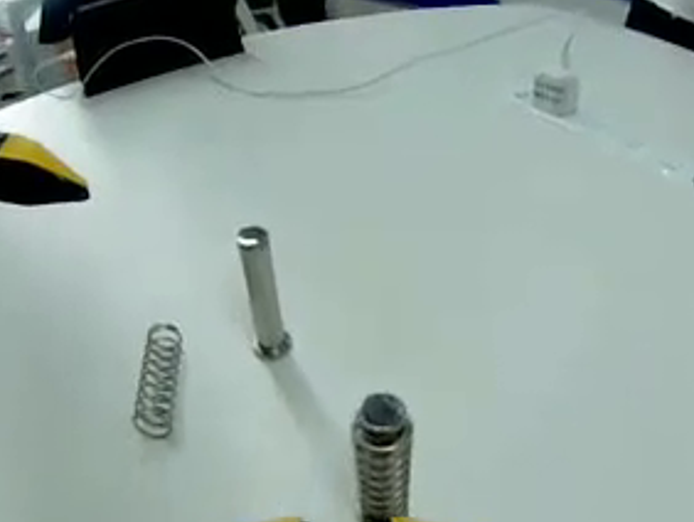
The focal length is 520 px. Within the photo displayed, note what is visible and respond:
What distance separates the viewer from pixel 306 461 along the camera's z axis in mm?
174

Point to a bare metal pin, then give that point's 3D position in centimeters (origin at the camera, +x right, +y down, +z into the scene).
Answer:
[262,294], at (-3.3, 1.3, 19.8)

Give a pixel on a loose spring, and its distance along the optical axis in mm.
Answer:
(156, 380), 206 mm

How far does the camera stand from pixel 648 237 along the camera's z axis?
10.88 inches

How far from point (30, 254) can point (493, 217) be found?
0.964 feet

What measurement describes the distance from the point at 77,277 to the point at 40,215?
0.106 m

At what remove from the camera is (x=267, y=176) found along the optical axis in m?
0.354

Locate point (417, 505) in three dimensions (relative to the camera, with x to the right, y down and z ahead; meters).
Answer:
(0.023, 0.080, 0.156)

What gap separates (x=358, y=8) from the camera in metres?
3.861

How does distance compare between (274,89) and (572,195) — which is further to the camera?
(274,89)

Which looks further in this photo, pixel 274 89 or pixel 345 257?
pixel 274 89

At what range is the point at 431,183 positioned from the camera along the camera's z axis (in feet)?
1.092

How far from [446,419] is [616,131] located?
0.347 meters

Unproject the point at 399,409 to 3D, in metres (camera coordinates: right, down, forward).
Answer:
(0.013, 0.036, 0.121)

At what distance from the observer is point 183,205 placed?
1.078ft

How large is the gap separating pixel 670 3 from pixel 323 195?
1.036 metres

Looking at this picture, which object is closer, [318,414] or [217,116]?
[318,414]

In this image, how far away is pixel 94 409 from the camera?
7.63 inches

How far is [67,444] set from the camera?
0.179 m
